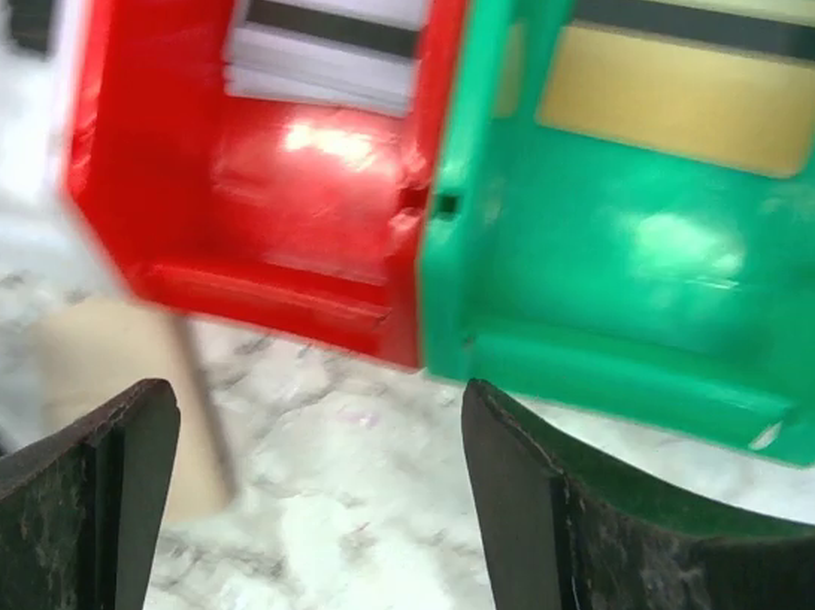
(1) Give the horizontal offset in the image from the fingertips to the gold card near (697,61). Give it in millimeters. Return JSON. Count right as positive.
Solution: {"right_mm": 128}
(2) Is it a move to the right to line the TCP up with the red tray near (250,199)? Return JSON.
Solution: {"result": false}
